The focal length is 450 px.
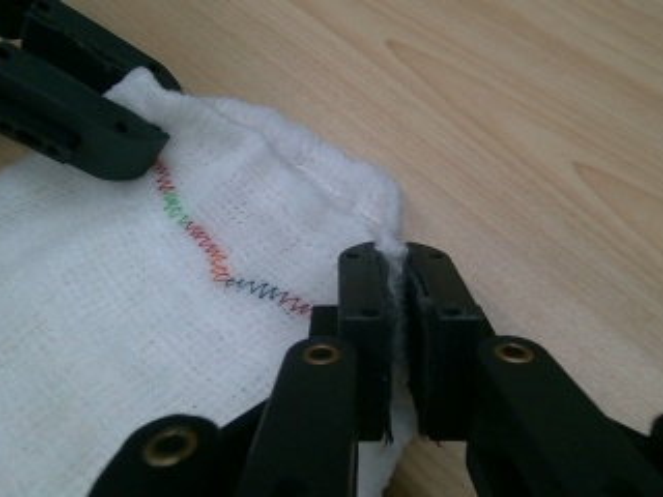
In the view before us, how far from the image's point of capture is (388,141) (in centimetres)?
13.9

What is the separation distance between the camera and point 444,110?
14.2cm

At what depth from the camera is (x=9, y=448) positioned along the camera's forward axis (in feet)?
0.287

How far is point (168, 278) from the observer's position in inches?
3.95

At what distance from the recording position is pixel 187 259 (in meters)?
0.102

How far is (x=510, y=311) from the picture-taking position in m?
0.113

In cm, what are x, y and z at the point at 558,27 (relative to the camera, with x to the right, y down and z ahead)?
(8.0, -7.8, 15.4)

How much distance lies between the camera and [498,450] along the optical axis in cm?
6.4

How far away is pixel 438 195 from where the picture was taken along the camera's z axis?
0.423ft

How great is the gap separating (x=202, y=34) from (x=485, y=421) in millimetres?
160

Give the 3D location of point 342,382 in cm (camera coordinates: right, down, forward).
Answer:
(0.2, 1.8, 6.2)

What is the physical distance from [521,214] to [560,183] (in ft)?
0.054

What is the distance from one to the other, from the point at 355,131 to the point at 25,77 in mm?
85

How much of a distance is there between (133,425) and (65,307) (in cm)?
3.0

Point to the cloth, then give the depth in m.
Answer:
(71, 311), 0.098 m

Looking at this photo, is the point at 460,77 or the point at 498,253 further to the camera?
the point at 460,77

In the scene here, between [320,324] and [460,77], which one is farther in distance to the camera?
[460,77]

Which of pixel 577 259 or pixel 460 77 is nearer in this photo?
pixel 577 259
